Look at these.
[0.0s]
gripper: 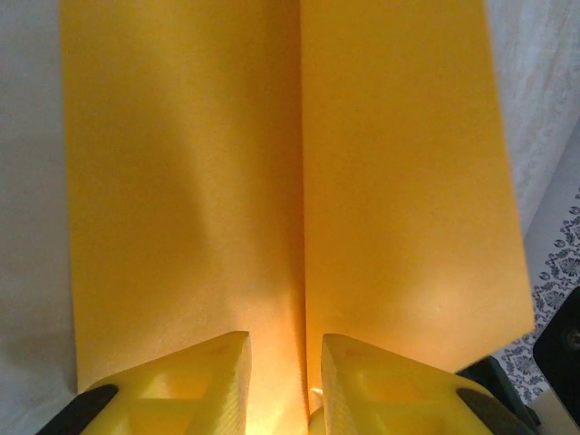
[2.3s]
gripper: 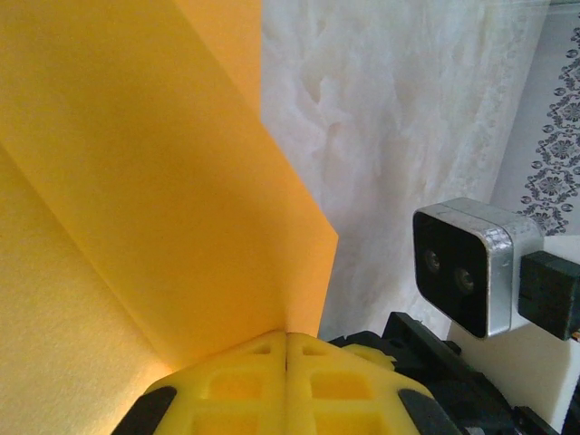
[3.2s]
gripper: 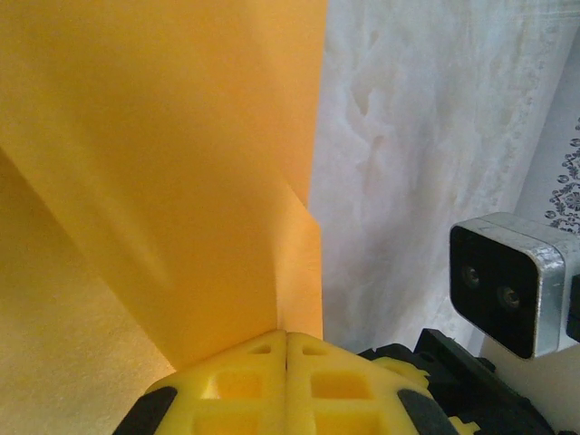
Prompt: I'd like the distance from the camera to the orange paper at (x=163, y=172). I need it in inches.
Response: Approx. 2.4 inches.

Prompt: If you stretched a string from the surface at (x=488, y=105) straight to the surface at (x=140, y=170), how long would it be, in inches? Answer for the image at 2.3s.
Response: Approx. 15.0 inches.

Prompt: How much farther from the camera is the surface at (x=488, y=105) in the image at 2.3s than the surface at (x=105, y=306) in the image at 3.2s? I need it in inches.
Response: 11.2 inches.

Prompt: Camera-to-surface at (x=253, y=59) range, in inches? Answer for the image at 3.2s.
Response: Approx. 2.8 inches.

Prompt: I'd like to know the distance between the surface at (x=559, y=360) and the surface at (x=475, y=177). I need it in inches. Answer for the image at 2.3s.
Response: Approx. 12.5 inches.

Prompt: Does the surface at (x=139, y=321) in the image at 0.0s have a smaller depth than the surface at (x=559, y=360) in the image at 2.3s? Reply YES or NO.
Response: YES.

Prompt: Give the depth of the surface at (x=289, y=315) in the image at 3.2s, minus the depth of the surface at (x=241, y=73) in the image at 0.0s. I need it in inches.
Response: 1.0 inches.

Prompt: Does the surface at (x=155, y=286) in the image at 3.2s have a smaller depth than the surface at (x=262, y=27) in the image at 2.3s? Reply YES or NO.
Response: YES.

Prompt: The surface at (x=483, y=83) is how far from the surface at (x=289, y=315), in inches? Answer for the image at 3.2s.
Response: Approx. 7.9 inches.

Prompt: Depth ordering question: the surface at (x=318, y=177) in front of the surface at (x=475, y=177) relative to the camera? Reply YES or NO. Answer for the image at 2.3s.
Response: YES.

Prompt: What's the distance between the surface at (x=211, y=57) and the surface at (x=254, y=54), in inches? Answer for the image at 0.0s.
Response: Approx. 0.4 inches.

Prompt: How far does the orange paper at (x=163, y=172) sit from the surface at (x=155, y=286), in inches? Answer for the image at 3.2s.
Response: Approx. 0.9 inches.

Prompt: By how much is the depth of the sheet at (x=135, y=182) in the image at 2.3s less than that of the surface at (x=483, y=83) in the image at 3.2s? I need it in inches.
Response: 6.0 inches.

